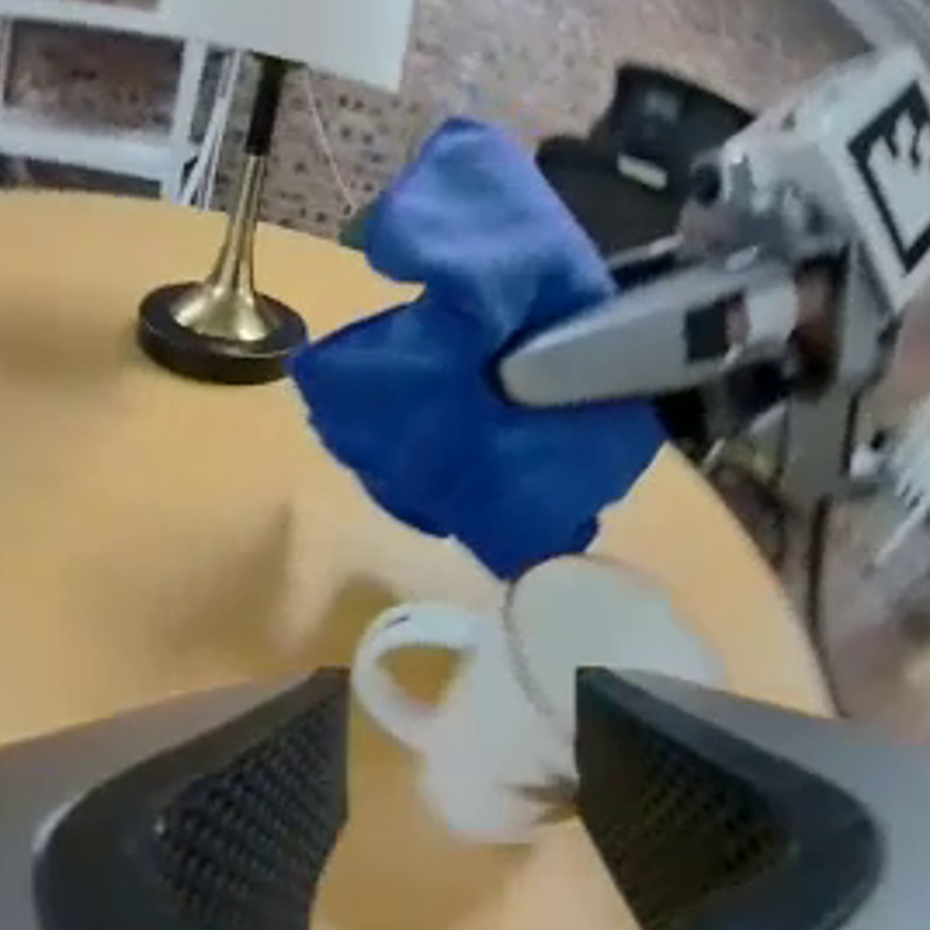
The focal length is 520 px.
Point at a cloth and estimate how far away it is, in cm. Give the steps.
Location: (397, 386)
Edges: (383, 505), (585, 235)
Span in the image = sqrt((585 - 383)^2 + (505 - 235)^2) = 337 px
Real span: about 12.0 cm
Distance from the camera = focal length * real span / span in the image = 520 * 12.0 / 337 = 18.5 cm
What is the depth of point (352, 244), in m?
1.093
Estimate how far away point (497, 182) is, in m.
0.170
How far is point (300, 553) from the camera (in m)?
0.248
